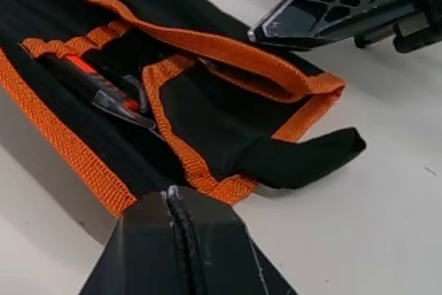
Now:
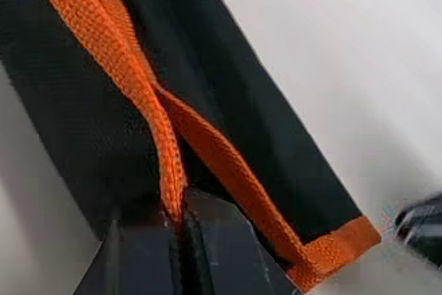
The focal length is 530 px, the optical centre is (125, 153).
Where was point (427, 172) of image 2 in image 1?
hidden
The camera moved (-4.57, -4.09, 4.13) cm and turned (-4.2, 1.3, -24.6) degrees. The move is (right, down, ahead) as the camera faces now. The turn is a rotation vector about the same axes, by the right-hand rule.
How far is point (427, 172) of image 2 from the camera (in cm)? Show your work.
In image 1: hidden, so can't triangulate
Estimated depth ≈ 21.6 cm
